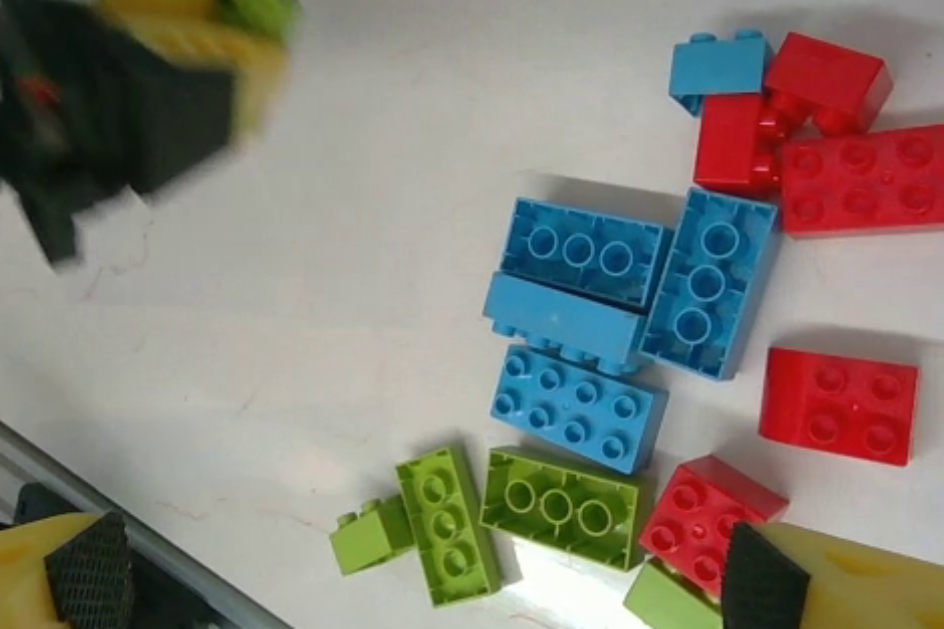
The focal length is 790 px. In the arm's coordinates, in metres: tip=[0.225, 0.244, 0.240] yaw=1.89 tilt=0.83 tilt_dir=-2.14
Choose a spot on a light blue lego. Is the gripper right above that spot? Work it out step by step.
Light blue lego: at (730, 238)
Going straight down, the gripper lands at: (779, 447)
Error right in the picture ~ -0.013 m
Error up in the picture ~ 0.073 m
Picture right, in the arm's axes = (cos(yaw), sin(yaw)) = (cos(1.89), sin(1.89)) = (-0.314, 0.949)
Picture up, in the arm's axes = (-sin(yaw), cos(yaw)) = (-0.949, -0.314)
Move = error right * picture right + error up * picture up = -0.013 * (-0.314, 0.949) + 0.073 * (-0.949, -0.314) = (-0.065, -0.035) m
New position = tip + move = (0.225, 0.244) + (-0.065, -0.035) = (0.160, 0.209) m
Distance to move = sqrt((-0.065)**2 + (-0.035)**2) = 0.074 m
Lined up (within 0.02 m)? 0.074 >= 0.02, so no
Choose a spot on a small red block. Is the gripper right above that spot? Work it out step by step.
Small red block: at (832, 83)
Going straight down, the gripper lands at: (779, 447)
Error right in the picture ~ 0.025 m
Error up in the picture ~ 0.118 m
Picture right, in the arm's axes = (cos(yaw), sin(yaw)) = (cos(1.89), sin(1.89)) = (-0.314, 0.949)
Picture up, in the arm's axes = (-sin(yaw), cos(yaw)) = (-0.949, -0.314)
Move = error right * picture right + error up * picture up = 0.025 * (-0.314, 0.949) + 0.118 * (-0.949, -0.314) = (-0.120, -0.013) m
New position = tip + move = (0.225, 0.244) + (-0.120, -0.013) = (0.105, 0.231) m
Distance to move = sqrt((-0.120)**2 + (-0.013)**2) = 0.121 m
Lined up (within 0.02 m)? 0.121 >= 0.02, so no
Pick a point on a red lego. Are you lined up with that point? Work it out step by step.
Red lego: at (842, 404)
Going straight down, the gripper lands at: (779, 447)
Error right in the picture ~ 0.021 m
Error up in the picture ~ 0.014 m
Picture right, in the arm's axes = (cos(yaw), sin(yaw)) = (cos(1.89), sin(1.89)) = (-0.314, 0.949)
Picture up, in the arm's axes = (-sin(yaw), cos(yaw)) = (-0.949, -0.314)
Move = error right * picture right + error up * picture up = 0.021 * (-0.314, 0.949) + 0.014 * (-0.949, -0.314) = (-0.020, 0.016) m
New position = tip + move = (0.225, 0.244) + (-0.020, 0.016) = (0.205, 0.260) m
Distance to move = sqrt((-0.020)**2 + 0.016**2) = 0.026 m
Lined up (within 0.02 m)? 0.026 >= 0.02, so no
